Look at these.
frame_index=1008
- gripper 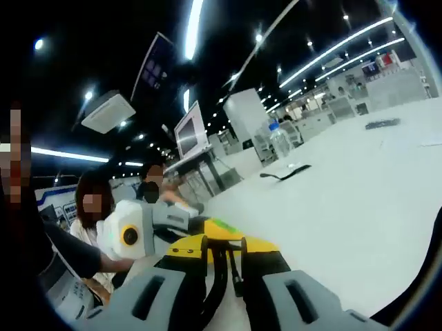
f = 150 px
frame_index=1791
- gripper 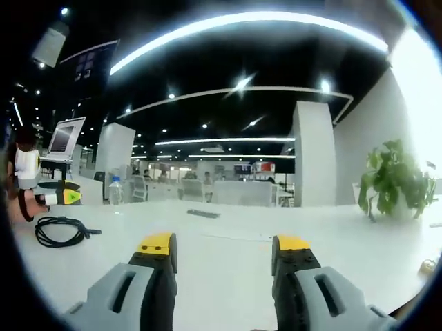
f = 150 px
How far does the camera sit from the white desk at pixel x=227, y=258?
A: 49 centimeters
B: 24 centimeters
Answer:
B
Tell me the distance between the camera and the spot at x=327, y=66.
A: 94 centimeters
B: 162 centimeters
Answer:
B
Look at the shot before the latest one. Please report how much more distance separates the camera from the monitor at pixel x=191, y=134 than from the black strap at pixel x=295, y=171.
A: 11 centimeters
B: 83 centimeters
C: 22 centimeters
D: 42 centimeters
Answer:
D
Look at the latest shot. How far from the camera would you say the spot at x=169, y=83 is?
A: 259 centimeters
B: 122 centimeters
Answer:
A
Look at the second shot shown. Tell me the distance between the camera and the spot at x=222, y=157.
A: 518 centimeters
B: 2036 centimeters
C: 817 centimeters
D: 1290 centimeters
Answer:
A
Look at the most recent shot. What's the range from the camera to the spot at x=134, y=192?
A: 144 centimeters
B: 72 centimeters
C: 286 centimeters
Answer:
C
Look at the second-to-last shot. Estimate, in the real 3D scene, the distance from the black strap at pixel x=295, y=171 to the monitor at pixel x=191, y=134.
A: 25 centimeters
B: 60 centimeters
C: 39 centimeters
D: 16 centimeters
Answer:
B
